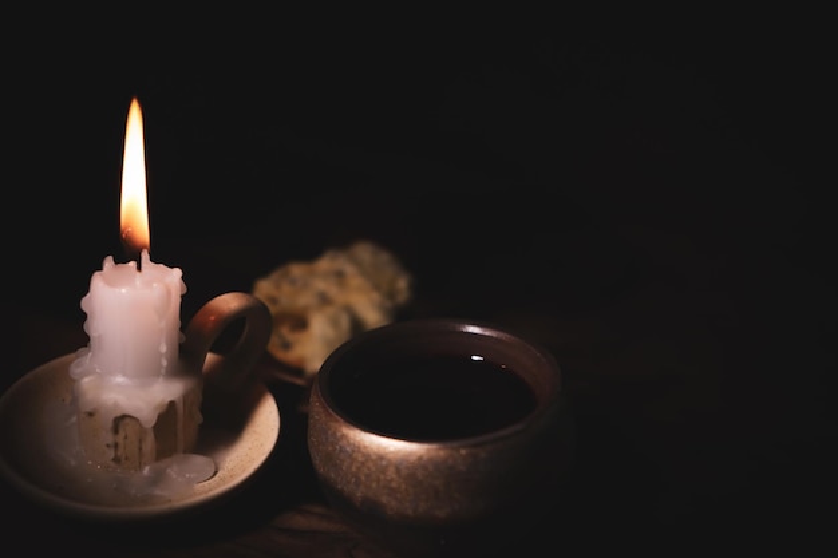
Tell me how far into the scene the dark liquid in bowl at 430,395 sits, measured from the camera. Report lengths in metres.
It's 0.359 metres away.

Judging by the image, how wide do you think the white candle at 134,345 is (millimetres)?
I'd say 24 millimetres.

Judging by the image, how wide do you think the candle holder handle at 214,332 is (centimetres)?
I'd estimate 1.9 centimetres.

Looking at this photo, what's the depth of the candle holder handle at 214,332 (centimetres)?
It's 37.3 centimetres away.

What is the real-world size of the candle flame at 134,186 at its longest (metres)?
Looks like 0.039 metres.

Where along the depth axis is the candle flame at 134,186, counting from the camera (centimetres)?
Close to 36.9 centimetres.

